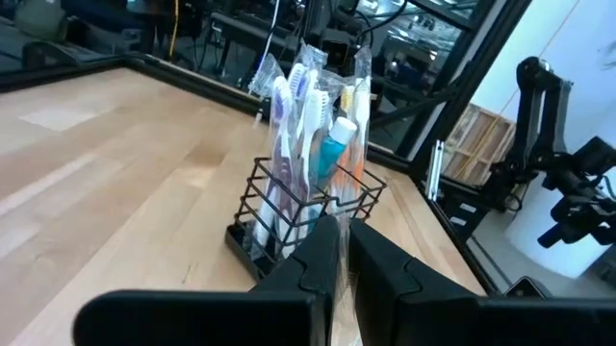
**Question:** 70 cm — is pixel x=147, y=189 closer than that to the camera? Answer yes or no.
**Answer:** yes

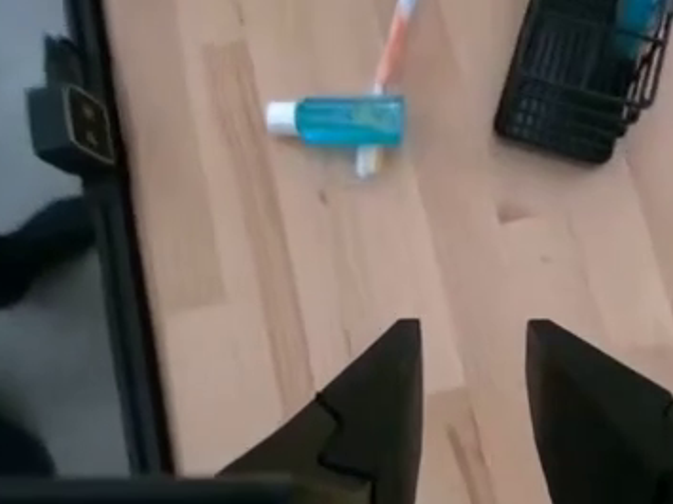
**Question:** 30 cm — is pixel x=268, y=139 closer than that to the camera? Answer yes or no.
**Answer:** no

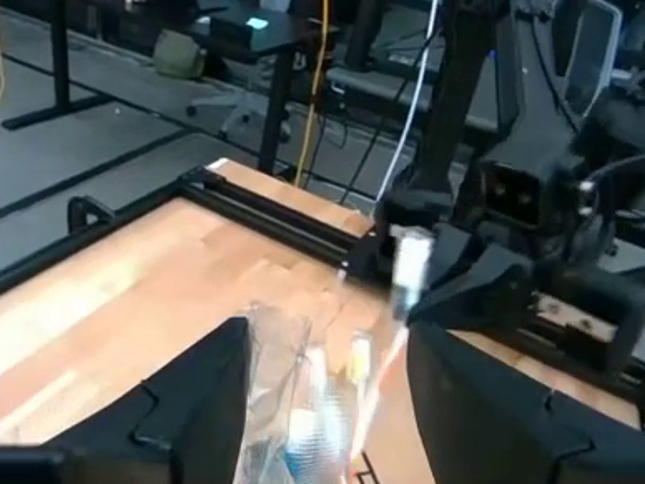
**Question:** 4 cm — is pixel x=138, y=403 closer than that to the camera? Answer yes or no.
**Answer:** no

